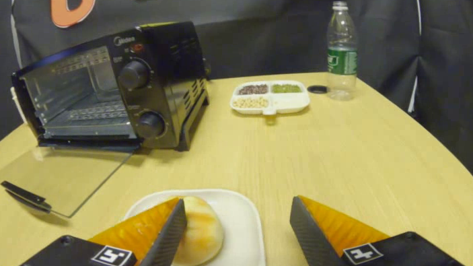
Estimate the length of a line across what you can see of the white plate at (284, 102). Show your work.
Real size ≈ 15.9 cm
Opposite edges: (230, 99), (308, 96)
Size in the image = √((308 - 230)² + (99 - 96)²) = 78 px
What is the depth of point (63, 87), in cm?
36.5
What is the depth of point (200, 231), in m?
0.140
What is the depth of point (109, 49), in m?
0.222
